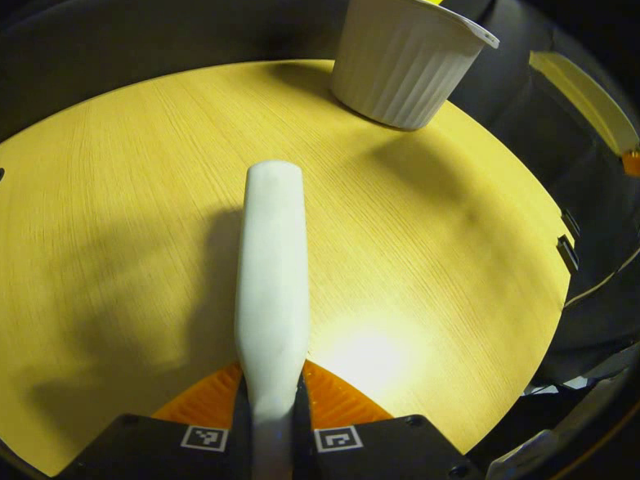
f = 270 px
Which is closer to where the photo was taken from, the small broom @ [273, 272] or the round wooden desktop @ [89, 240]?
It looks like the small broom is nearer.
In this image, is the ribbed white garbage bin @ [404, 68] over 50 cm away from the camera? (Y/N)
N.
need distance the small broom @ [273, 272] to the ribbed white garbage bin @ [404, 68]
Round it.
The distance is about 32 cm.
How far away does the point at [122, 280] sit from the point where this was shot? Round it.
I'd say 14 cm.
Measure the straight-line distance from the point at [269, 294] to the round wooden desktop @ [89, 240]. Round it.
Roughly 16 cm in a straight line.
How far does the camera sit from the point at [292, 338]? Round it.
The point at [292, 338] sits about 11 cm away.
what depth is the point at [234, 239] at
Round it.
Its depth is about 18 cm.
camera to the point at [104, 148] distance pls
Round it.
18 cm or so.
